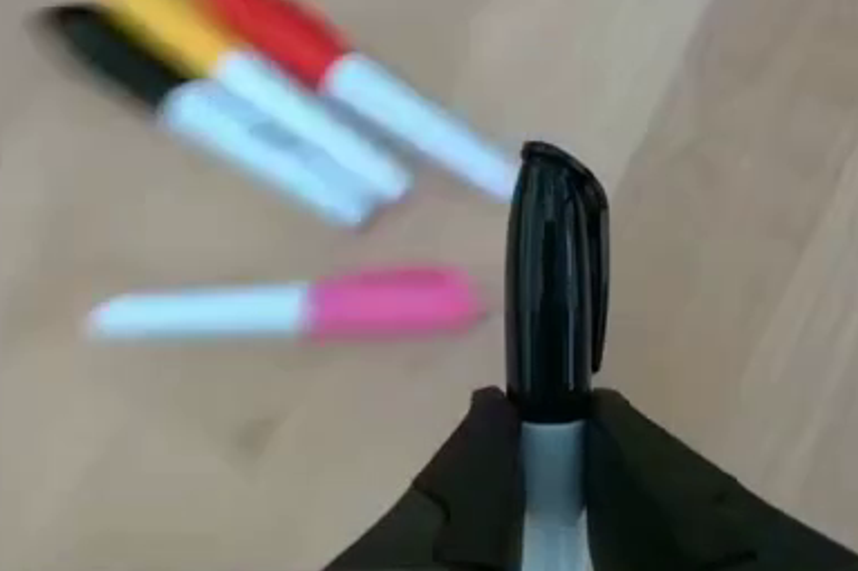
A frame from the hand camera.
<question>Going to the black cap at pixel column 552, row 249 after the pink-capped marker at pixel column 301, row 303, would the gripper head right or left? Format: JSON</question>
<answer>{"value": "right"}</answer>
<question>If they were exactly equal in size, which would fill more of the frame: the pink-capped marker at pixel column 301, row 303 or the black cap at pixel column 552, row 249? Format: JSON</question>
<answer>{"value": "the black cap"}</answer>
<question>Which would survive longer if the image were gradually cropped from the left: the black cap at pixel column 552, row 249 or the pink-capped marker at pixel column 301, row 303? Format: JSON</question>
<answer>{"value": "the black cap"}</answer>
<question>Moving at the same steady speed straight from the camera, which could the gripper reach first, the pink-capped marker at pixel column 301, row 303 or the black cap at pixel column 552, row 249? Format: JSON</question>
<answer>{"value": "the black cap"}</answer>
